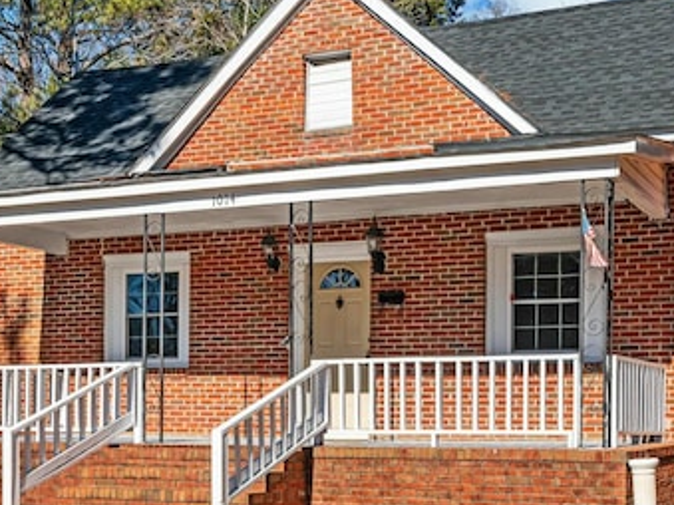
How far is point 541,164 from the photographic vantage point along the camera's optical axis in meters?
12.5

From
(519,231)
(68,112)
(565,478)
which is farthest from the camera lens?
(68,112)

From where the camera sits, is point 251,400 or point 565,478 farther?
point 251,400

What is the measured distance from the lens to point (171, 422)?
17323mm

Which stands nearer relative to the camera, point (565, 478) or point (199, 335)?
point (565, 478)

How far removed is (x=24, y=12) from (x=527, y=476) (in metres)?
21.4

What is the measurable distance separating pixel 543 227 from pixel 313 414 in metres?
3.74

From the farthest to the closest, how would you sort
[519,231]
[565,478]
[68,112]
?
[68,112] > [519,231] > [565,478]

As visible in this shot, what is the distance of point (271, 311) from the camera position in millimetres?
16842

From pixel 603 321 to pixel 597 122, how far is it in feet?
7.48

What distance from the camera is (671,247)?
14.4 m

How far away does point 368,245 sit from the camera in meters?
15.6

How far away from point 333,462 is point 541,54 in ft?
22.5

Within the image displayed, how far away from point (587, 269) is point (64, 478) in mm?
6079

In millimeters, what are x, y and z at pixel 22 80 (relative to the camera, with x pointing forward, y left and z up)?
(30211, 7158, 3917)

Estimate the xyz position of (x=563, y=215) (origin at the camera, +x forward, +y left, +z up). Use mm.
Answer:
(15071, -2595, 421)

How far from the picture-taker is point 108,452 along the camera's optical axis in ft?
44.8

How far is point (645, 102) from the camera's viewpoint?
49.5 feet

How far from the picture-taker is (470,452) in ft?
40.3

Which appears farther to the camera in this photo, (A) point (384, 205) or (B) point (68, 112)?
(B) point (68, 112)

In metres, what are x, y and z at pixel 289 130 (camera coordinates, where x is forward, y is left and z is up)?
(16.81, 0.61, 1.55)

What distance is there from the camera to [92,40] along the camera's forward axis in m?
30.6

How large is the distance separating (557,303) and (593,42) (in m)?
3.89
